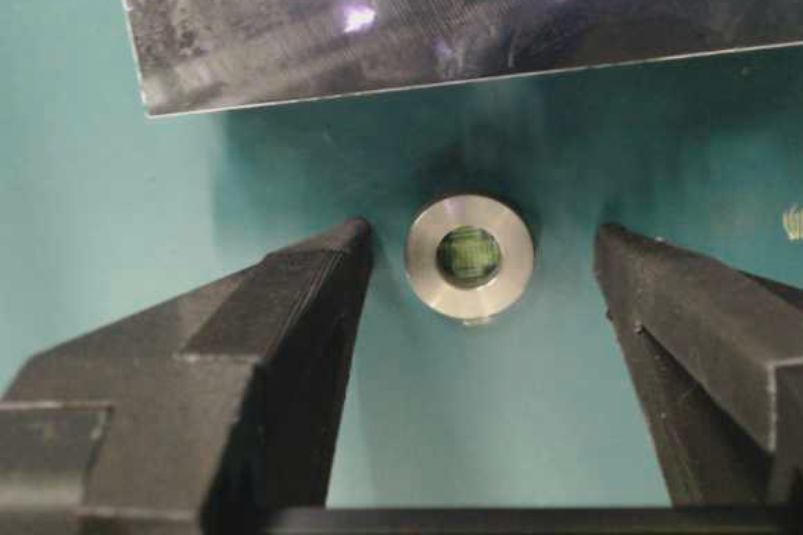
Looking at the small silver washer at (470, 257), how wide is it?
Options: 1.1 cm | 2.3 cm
2.3 cm
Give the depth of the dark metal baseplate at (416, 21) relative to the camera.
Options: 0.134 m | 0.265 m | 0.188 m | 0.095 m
0.134 m
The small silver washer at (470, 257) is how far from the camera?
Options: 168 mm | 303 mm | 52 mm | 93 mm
168 mm
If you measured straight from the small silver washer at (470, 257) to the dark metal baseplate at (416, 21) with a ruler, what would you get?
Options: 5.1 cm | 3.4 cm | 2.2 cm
5.1 cm
